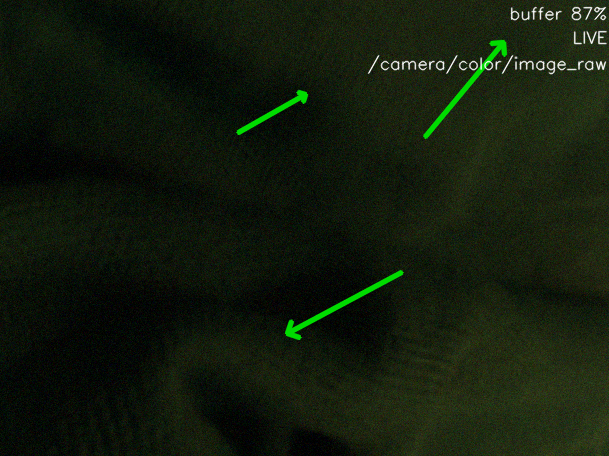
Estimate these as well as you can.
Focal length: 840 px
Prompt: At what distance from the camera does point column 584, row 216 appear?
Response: Roughly 15.4 centimetres from the viewpoint.

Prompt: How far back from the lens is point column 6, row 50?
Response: 8.7 centimetres, roughly.

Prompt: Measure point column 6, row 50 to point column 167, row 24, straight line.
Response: That's roughly 1.8 centimetres.

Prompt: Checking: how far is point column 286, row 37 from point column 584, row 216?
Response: The distance is about 7.8 centimetres.

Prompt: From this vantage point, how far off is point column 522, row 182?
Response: The depth is 14.4 centimetres.

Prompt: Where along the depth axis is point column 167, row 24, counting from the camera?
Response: 9.1 centimetres or so.

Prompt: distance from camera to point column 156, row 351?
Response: It's roughly 9.3 centimetres from the lens.

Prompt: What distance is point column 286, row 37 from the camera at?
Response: That's 9.9 centimetres.

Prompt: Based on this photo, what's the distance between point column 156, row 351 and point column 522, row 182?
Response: It comes to 7.6 centimetres.

